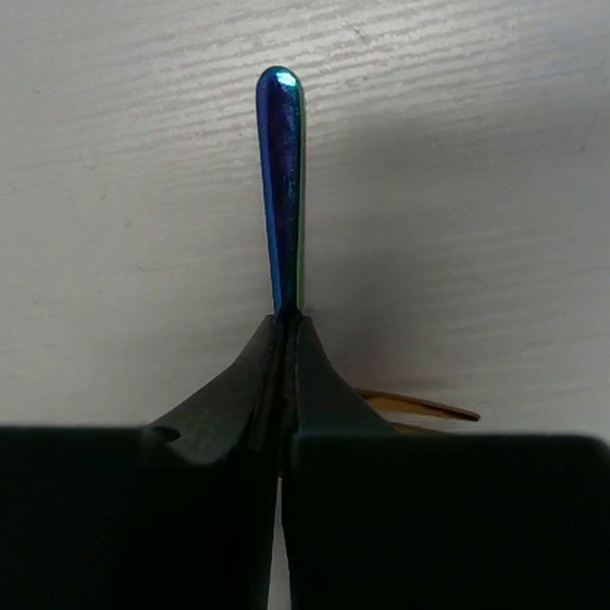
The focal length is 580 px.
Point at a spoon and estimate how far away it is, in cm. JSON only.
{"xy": [280, 186], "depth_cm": 14.2}
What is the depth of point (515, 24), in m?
0.13
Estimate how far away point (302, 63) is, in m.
0.14
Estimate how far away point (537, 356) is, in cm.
14.8
